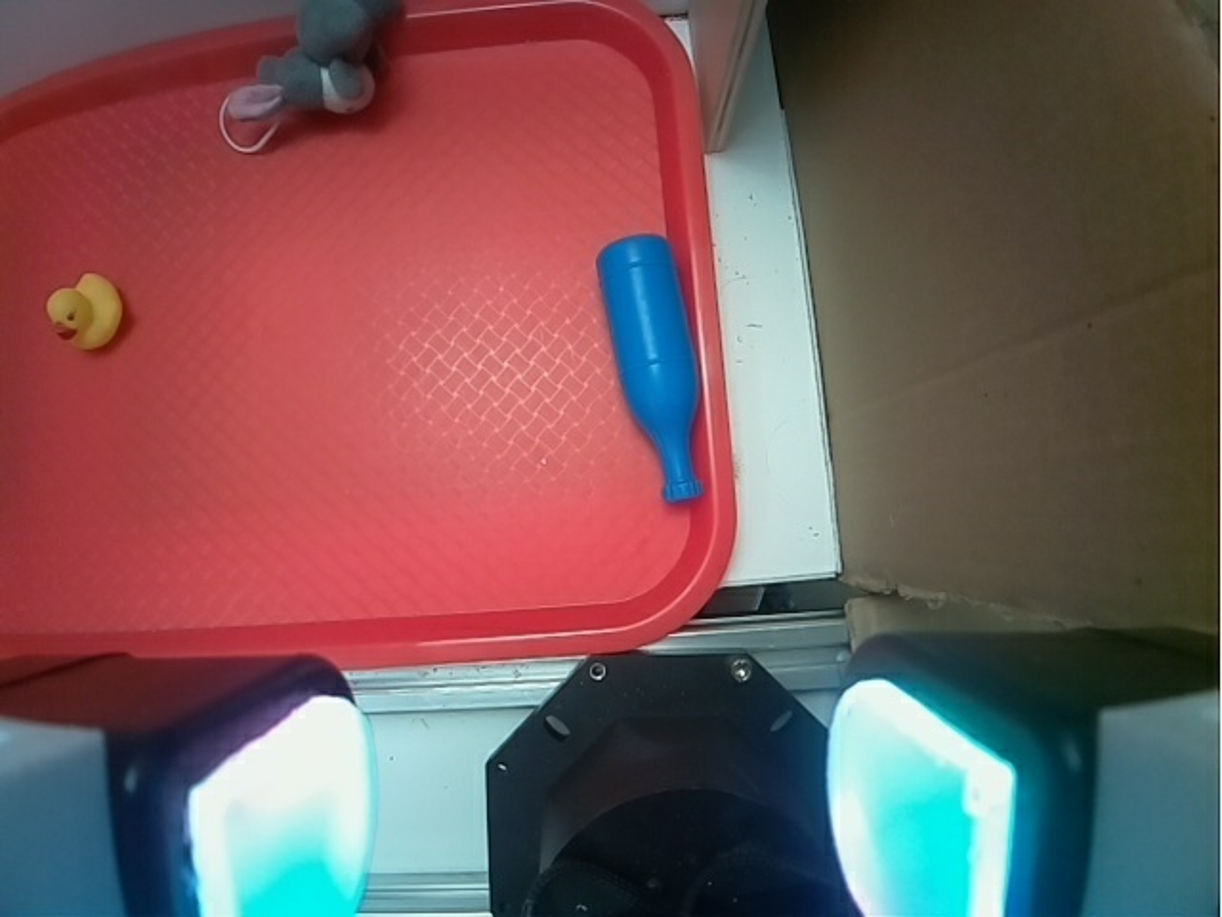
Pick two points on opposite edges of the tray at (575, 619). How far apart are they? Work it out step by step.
True span ≈ 26.0 cm
Edge pixels: (360, 116), (369, 668)
Span in pixels = √((369 − 360)² + (668 − 116)²) = 552 px
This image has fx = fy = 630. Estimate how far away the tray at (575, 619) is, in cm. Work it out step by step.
Distance from the camera = focal length × true span ÷ span in pixels = 630 × 26.0 ÷ 552 = 29.7 cm
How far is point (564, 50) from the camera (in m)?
0.30
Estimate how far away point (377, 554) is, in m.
0.28
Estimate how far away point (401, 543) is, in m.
0.29
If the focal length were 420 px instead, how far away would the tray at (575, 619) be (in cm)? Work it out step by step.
Distance from the camera = focal length × true span ÷ span in pixels = 420 × 26.0 ÷ 552 = 19.8 cm
